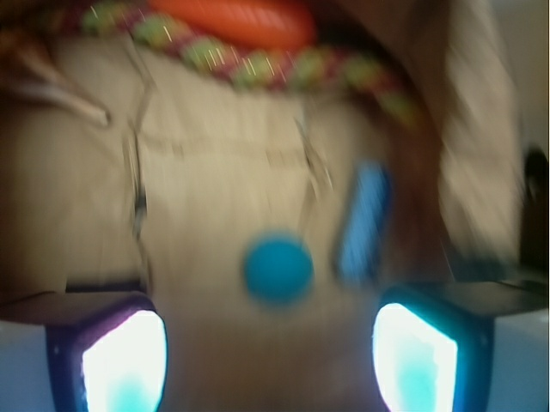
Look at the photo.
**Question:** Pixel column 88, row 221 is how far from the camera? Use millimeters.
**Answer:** Roughly 164 millimeters.

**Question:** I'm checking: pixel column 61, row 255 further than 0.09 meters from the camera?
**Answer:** Yes.

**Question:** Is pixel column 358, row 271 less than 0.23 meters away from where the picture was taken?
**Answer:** Yes.

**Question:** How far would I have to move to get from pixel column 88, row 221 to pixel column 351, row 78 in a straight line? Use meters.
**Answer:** Roughly 0.173 meters.

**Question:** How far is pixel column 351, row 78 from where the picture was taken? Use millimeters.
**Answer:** Roughly 156 millimeters.

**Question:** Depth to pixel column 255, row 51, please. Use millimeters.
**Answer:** Roughly 163 millimeters.

